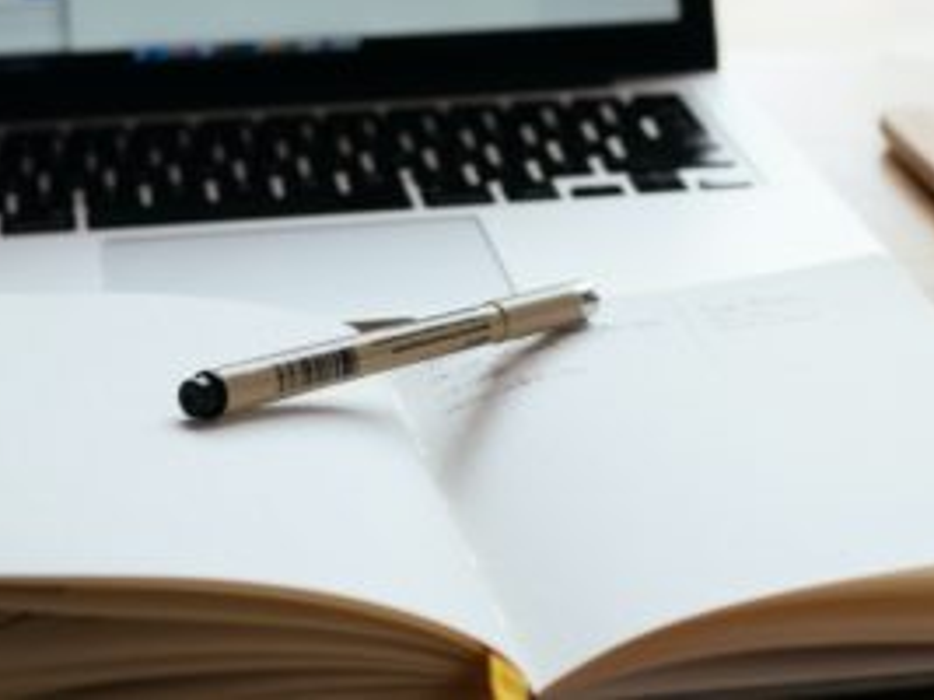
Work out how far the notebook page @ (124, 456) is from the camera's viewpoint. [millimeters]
It's about 852 millimeters away.
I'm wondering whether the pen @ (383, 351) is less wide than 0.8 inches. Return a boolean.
true
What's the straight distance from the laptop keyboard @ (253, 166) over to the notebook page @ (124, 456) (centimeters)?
It's about 26.8 centimeters.
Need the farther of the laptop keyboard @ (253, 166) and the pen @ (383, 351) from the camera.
The laptop keyboard, it's more distant.
